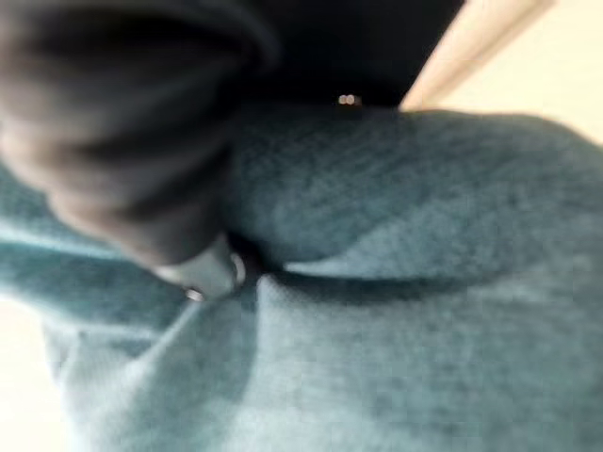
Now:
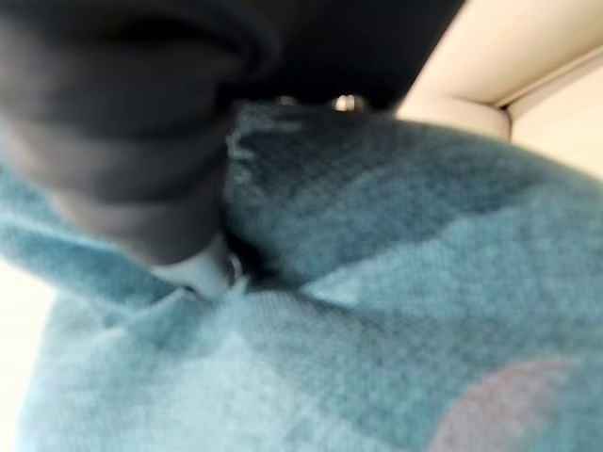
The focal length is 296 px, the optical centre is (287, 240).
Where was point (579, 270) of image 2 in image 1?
out of view
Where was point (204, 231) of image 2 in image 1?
on the gripper
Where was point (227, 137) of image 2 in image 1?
on the gripper
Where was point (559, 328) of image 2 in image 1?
out of view
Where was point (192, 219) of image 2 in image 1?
on the gripper
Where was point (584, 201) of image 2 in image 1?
out of view
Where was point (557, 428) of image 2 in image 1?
out of view
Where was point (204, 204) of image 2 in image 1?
on the gripper
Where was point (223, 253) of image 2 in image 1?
on the gripper
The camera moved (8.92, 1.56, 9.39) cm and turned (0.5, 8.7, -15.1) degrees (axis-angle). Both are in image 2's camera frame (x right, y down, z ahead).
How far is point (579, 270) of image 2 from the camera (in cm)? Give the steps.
Match in image 1: out of view, so can't triangulate
Depth by eye ≈ 6.3 cm
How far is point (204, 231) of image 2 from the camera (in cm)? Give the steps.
Match in image 1: it moves with the camera, so can't triangulate
Depth by eye ≈ 7.2 cm
